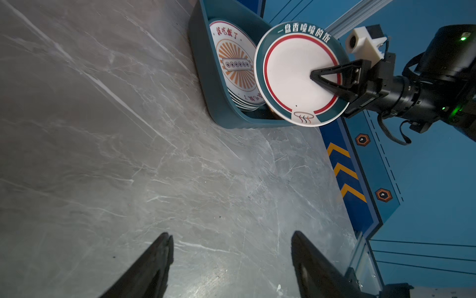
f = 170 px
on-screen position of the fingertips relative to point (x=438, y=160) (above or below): Below.
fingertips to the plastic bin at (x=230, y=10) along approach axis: 0.37 meters.
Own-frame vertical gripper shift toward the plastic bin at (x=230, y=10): Up.
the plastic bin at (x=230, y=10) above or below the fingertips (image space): Above.
